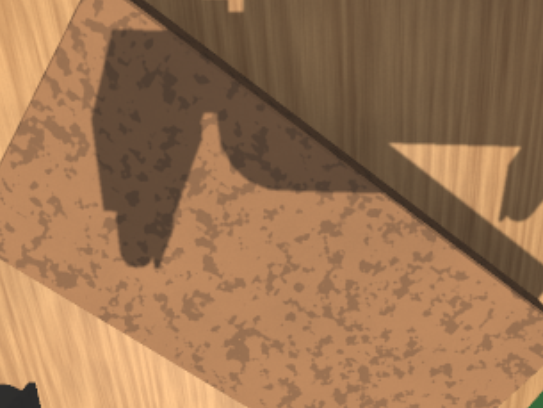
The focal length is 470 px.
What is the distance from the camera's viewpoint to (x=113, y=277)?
0.479 ft

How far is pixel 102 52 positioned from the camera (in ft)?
0.424

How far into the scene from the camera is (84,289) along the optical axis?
0.148 m

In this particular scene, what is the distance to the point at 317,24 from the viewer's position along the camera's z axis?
14.9 centimetres

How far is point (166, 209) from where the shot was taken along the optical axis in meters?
0.139

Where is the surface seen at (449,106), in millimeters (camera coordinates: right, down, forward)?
(57, -31, 151)

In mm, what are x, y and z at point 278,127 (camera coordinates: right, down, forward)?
(2, -20, 130)

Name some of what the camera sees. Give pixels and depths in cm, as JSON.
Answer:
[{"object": "box", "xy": [253, 248], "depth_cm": 14.0}]

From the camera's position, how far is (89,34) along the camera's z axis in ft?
0.421

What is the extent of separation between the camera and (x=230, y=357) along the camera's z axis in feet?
0.493

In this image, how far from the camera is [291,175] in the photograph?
0.438ft
